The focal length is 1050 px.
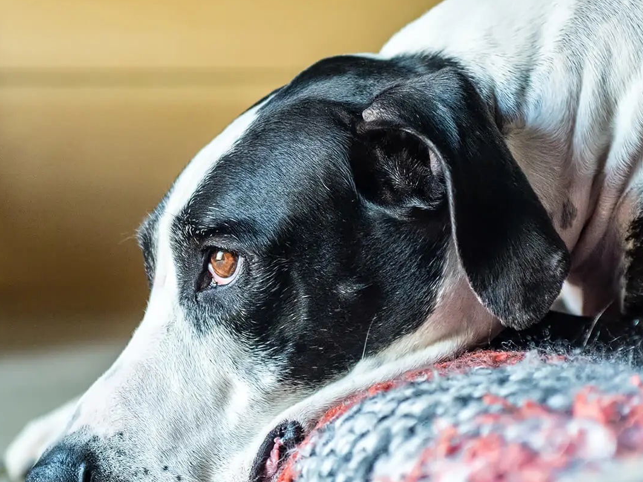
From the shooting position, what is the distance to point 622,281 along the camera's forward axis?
103 cm

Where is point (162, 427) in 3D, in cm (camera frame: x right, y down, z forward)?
(-14, 17, 92)

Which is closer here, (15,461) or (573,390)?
(573,390)

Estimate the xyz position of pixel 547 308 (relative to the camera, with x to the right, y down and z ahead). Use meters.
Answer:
(0.19, 0.06, 0.90)

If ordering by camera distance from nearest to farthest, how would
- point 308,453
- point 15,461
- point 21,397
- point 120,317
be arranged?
point 308,453 < point 15,461 < point 21,397 < point 120,317

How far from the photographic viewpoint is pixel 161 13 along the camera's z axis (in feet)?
8.54

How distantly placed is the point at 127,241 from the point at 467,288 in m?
1.62

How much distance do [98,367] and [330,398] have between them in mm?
1188

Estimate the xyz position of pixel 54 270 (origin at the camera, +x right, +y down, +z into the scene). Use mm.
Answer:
(-680, 75, 2624)

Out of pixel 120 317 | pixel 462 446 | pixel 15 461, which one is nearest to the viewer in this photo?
pixel 462 446

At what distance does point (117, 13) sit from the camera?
2.58 m

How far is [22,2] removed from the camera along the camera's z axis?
253 centimetres

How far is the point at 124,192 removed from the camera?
104 inches

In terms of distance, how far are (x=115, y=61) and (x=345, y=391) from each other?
6.00 ft

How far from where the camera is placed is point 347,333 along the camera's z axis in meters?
0.96

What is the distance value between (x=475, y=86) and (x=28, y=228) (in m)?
1.79

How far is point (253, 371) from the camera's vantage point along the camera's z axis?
0.95 meters

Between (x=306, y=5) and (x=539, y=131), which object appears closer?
(x=539, y=131)

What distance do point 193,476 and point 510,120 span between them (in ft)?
1.49

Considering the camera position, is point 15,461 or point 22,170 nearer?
point 15,461

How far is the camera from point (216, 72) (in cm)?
266

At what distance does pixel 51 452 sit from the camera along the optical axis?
36.5 inches

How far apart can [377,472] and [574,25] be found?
1.93 feet
